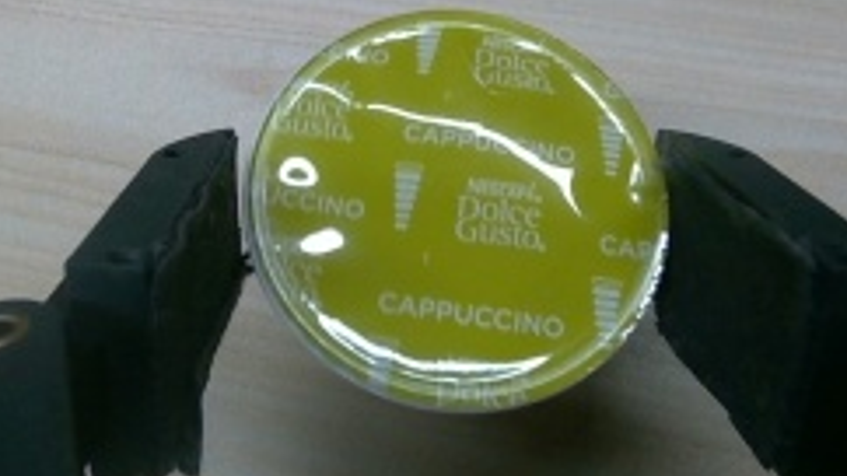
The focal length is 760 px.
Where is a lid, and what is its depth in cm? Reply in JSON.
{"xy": [456, 187], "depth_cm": 8.2}
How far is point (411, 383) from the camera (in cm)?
7.7
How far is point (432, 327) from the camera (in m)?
0.08
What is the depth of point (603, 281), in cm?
8.0
